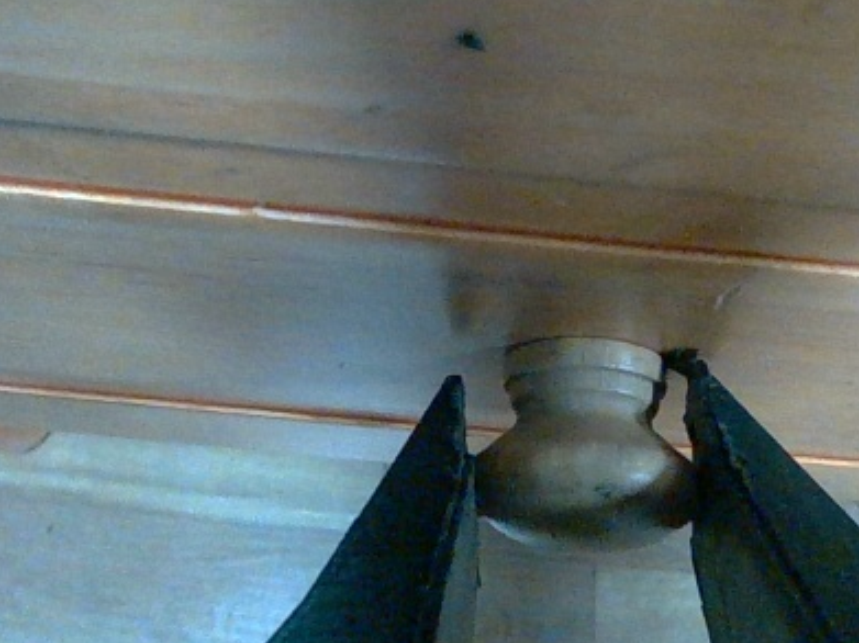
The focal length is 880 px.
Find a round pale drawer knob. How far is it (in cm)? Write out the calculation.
Pixel: (587, 453)
Opposite edges: (588, 336), (588, 549)
Size in the image = 549 - 336 = 213 px
Real size ≈ 2.1 cm
Distance from the camera = focal length · real size / size in the image = 880 · 2.1 / 213 = 8.7 cm
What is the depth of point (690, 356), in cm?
9.5
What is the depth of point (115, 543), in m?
0.375
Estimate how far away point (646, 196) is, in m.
0.067
